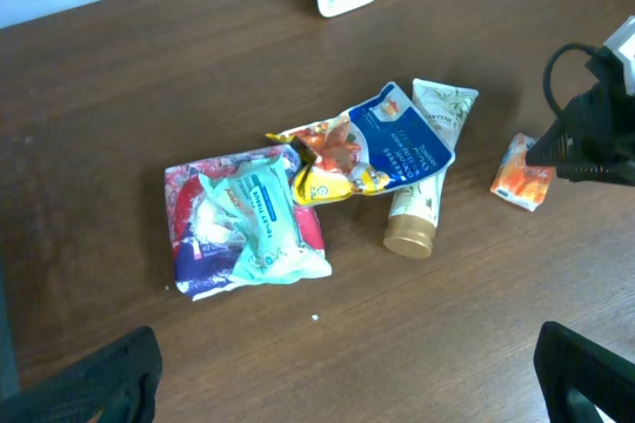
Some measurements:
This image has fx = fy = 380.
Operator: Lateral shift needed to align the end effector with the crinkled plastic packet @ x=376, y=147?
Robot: In the left-right direction, the crinkled plastic packet @ x=376, y=147 is displaced from the claw by 2.8 cm to the right.
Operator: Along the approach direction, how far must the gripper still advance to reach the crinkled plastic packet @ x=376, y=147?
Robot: Counting only the direction the gripper points, the crinkled plastic packet @ x=376, y=147 is ahead of the jaw tips by 31.6 cm.
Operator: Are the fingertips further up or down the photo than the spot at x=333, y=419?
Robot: The fingertips are further up in the photo.
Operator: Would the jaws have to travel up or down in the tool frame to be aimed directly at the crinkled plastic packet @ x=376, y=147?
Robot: To aim directly at the crinkled plastic packet @ x=376, y=147, the end effector must shift, in its own frame, down.
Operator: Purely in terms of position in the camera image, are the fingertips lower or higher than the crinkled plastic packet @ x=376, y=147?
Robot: The fingertips are lower in the camera image.
